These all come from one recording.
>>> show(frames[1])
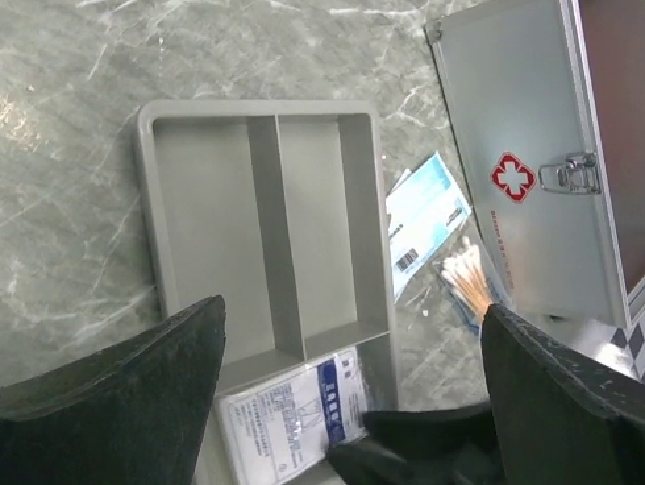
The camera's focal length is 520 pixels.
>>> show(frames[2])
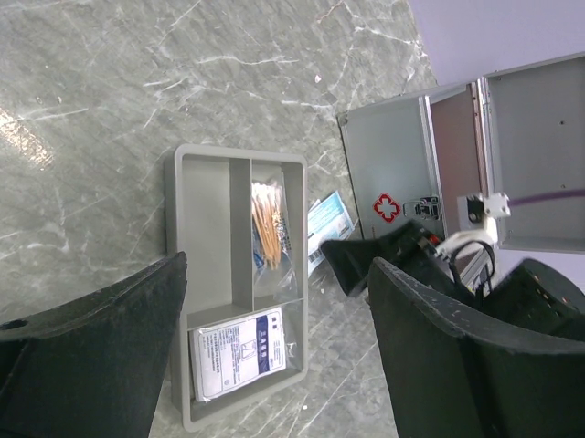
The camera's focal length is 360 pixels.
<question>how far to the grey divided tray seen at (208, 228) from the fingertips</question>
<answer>19.7 centimeters.</answer>
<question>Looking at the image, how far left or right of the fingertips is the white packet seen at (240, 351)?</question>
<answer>4.2 centimeters left.</answer>
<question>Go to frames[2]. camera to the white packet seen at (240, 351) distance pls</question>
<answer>33.3 centimeters.</answer>
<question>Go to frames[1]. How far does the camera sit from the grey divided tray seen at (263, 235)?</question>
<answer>31.1 centimeters.</answer>
